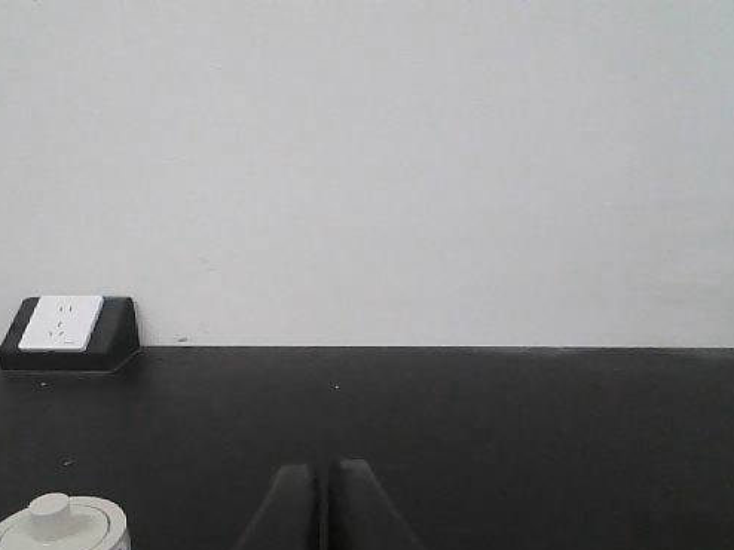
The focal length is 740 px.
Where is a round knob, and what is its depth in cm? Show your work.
Position in the image: (51, 513)
Opposite edges: (48, 494), (53, 540)
Apparent size = sqrt((53 - 48)**2 + (540 - 494)**2) = 46 px
Real size ~ 2.6 cm
Distance = focal length * real size / apparent size = 740 * 2.6 / 46 = 41.8 cm
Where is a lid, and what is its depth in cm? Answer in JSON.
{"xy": [57, 549], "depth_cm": 41.3}
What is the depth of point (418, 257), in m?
0.869
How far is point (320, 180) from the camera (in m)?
0.856
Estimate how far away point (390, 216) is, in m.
0.857
